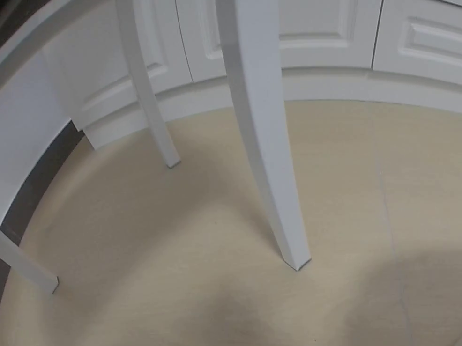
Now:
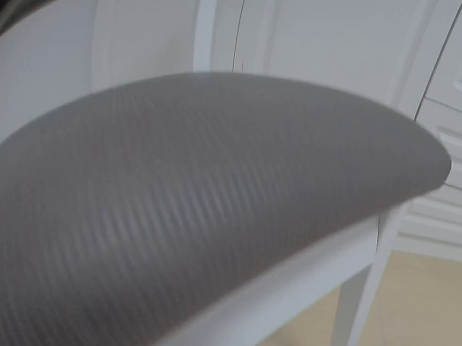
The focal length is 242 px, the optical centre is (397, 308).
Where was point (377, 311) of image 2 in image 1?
[375, 158]
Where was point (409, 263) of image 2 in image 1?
[420, 115]
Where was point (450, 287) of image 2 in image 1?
out of view
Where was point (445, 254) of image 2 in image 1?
out of view
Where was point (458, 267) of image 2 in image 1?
out of view
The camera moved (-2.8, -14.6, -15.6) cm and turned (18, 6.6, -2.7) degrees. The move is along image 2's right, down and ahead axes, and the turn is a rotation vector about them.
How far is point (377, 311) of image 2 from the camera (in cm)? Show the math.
In image 1: (375, 158)
Lens distortion: too large to triangulate
Depth ~ 60.7 cm
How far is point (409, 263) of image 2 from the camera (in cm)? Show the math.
In image 1: (420, 115)
Lens distortion: too large to triangulate
Depth ~ 76.9 cm
